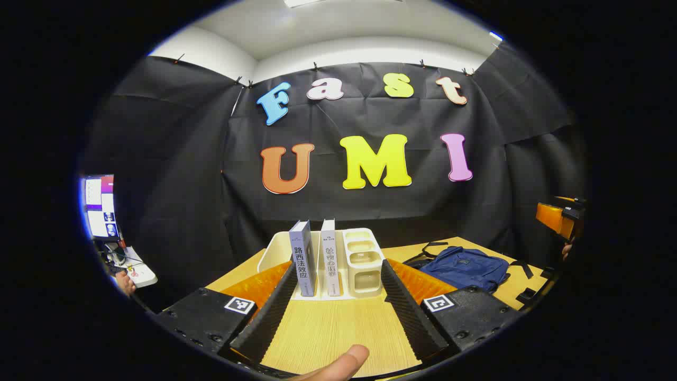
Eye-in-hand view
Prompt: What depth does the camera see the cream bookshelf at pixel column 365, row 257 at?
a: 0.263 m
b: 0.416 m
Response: b

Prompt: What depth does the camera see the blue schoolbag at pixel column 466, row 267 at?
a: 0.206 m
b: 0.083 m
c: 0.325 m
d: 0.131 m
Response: c

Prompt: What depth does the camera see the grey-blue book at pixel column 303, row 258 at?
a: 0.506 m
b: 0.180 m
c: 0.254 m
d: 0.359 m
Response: d

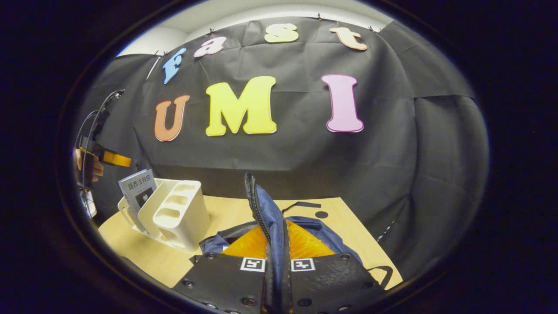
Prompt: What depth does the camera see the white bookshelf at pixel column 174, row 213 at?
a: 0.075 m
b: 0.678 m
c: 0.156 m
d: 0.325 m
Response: d

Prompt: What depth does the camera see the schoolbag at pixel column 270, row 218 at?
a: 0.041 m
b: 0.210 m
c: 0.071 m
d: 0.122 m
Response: d

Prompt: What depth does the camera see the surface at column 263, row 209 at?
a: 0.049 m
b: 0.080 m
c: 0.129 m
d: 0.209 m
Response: c

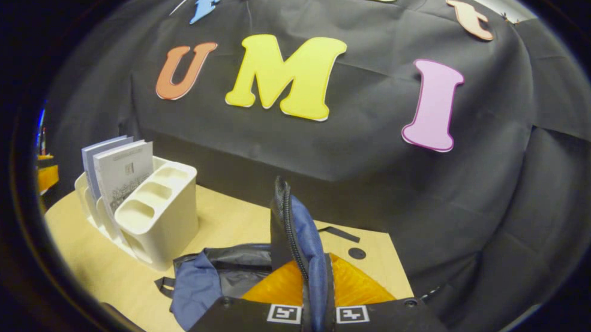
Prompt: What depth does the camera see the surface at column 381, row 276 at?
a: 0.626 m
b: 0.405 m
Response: b

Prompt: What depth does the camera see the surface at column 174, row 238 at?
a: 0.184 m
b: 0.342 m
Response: b

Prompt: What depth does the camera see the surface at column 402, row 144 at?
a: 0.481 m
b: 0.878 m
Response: a

